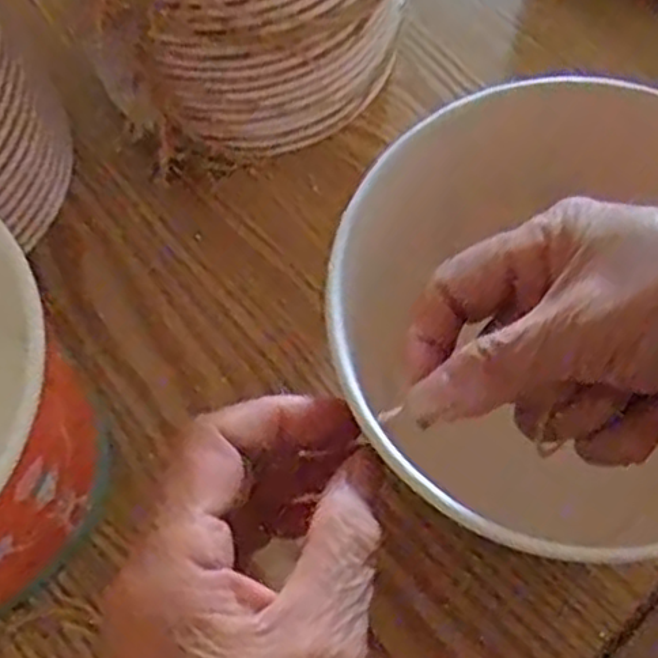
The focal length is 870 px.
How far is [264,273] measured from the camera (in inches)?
16.95

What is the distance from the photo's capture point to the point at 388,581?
0.37 metres

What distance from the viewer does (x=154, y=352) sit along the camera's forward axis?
1.381 feet

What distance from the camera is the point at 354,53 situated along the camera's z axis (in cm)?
40.7

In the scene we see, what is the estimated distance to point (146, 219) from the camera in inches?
17.62

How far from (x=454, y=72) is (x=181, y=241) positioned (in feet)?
0.57

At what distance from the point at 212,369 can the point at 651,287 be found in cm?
23.8

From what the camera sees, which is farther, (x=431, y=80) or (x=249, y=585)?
(x=431, y=80)

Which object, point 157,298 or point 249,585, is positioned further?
point 157,298

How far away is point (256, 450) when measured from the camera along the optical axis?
257 millimetres

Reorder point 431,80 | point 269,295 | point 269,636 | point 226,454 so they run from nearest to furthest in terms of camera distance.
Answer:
point 269,636
point 226,454
point 269,295
point 431,80

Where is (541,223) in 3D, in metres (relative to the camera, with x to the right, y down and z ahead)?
(0.066, -0.033, 0.267)

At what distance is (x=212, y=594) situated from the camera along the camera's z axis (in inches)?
8.94

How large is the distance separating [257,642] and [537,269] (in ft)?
0.44

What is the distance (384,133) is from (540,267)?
220 mm

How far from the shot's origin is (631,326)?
9.25 inches

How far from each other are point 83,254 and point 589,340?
0.922 ft

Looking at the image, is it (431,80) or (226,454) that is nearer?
(226,454)

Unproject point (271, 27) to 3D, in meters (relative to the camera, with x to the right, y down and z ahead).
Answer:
(-0.023, -0.123, 0.364)

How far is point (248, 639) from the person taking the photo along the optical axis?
0.739ft

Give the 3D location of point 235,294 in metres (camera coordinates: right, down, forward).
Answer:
(-0.044, -0.016, 0.429)

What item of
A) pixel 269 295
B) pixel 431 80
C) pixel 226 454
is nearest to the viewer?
pixel 226 454

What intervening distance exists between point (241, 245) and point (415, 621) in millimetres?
198
